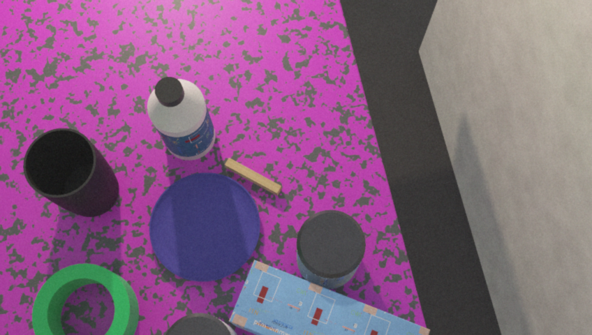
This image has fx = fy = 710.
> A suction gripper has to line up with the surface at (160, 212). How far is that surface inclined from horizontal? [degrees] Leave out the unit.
26
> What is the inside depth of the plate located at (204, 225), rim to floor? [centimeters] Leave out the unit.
0.8
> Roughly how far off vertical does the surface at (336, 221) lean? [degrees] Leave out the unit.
90
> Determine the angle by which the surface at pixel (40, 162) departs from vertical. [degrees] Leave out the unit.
1
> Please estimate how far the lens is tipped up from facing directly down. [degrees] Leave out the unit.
16
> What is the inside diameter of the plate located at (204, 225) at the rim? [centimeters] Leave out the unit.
13.1
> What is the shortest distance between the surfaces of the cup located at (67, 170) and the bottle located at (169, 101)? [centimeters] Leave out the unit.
6.8
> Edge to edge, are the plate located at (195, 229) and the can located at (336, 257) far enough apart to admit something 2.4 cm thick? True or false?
true
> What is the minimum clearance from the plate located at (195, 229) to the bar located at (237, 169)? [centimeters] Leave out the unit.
1.0
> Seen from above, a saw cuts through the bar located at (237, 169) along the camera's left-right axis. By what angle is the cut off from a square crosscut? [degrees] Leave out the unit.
60
